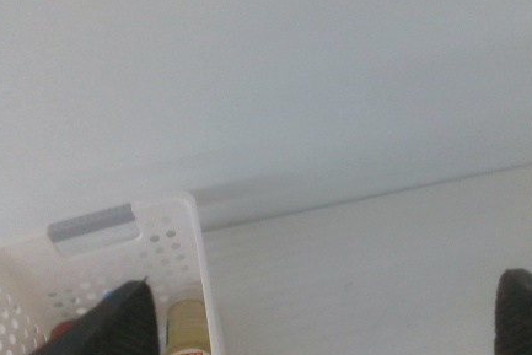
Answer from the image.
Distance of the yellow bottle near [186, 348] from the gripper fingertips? 15.9 inches
